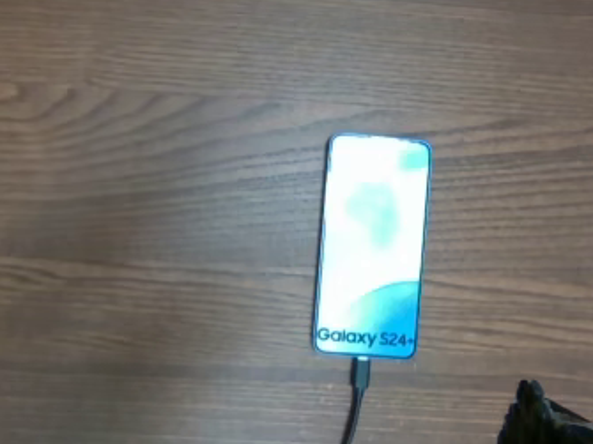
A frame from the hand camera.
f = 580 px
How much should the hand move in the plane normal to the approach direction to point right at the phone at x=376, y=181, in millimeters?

right: 98 millimeters, then down: 86 millimeters

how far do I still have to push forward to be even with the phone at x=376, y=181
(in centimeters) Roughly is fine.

~31 centimeters

